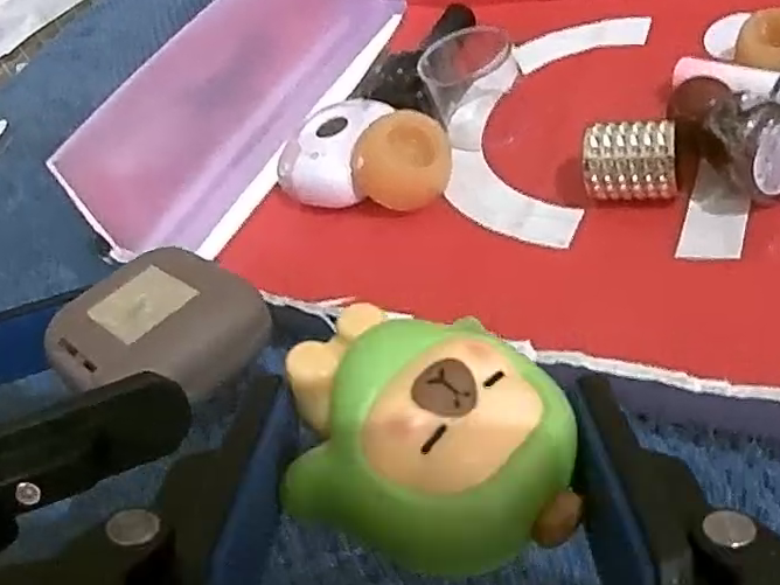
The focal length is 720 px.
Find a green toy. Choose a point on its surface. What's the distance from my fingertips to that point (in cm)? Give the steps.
Where the fingertips would meet: at (433, 408), depth ≈ 12.9 cm
Green toy: at (447, 457), depth ≈ 9.3 cm
Forward = object depth - fingertip depth = 9.3 - 12.9 = -3.6 cm
Right of the fingertips ≈ 0.2 cm
Down from the fingertips ≈ -0.3 cm
Total distance = √(forward² + right² + down²) = √((-3.6)² + 0.2² + (-0.3)²) = 3.6 cm
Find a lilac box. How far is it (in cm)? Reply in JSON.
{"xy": [175, 155], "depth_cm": 30.0}
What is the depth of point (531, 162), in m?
0.264
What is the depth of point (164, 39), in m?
0.500
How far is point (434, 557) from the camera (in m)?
0.093
